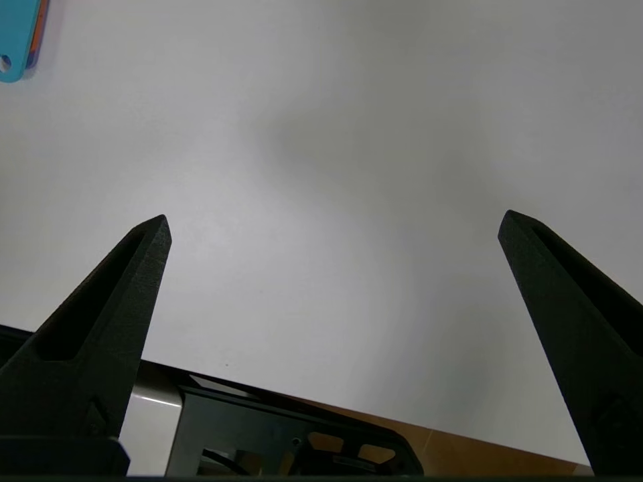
**hey which is further back, point column 629, row 191 or point column 175, row 386**
It would be point column 175, row 386.

**Distance of point column 596, row 143 from the lens?**
Point column 596, row 143 sits about 11.0 inches away.

**camera to point column 190, row 306 distance pls**
Roughly 11.0 inches.

**Depth to point column 53, row 140, please.**
It's 9.8 inches away.

**Point column 307, row 314 is how far from the camera?**
Roughly 11.3 inches from the viewpoint.

**Can you measure point column 277, row 167 to point column 190, row 306?**
It comes to 4.2 inches.

**Point column 277, row 167 is how far from the camera?**
Looks like 10.4 inches.

